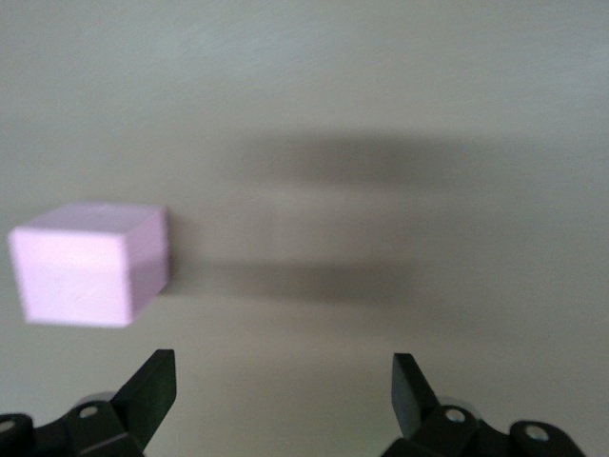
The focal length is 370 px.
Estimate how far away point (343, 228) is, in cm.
26.4
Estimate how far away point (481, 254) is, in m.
0.270
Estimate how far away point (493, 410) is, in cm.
31.9
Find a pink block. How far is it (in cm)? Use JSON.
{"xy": [89, 259], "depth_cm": 21.0}
